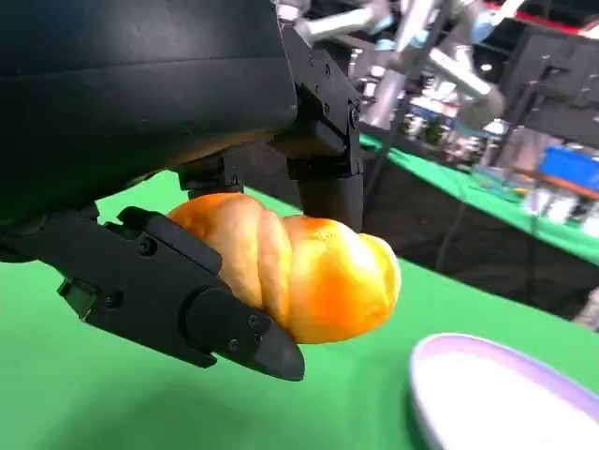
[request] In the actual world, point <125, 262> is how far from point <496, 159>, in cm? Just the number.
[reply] 255.9
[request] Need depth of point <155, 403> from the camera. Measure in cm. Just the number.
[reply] 18.4
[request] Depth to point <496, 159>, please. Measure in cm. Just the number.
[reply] 228.1
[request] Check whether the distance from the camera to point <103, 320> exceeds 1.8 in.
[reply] yes
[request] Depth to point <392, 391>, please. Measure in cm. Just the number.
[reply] 25.1
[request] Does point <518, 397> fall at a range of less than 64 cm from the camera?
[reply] yes
